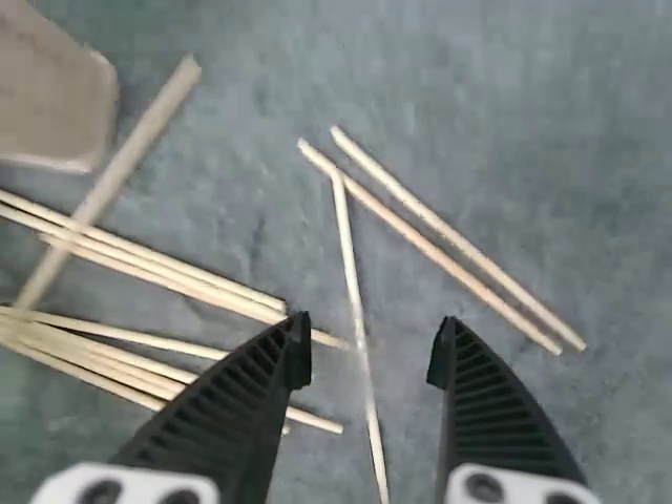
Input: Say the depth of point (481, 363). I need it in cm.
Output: Depth: 10.9cm.
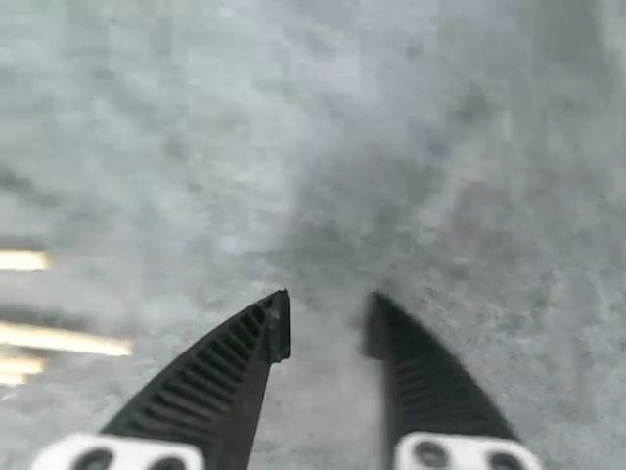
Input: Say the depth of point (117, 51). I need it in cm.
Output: Depth: 11.3cm.
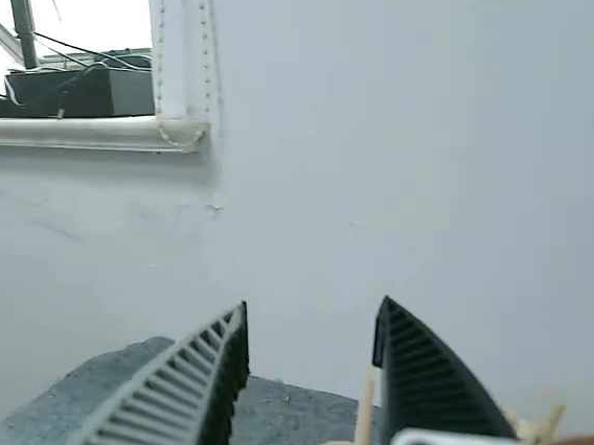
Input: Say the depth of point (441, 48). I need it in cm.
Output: Depth: 36.0cm.
